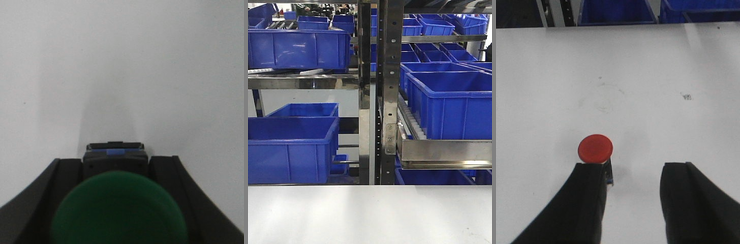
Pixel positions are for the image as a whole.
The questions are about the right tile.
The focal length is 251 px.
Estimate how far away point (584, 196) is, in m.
0.09
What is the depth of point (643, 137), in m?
0.38
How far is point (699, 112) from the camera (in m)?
0.41
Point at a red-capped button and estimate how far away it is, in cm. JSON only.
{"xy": [595, 148], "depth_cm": 27.3}
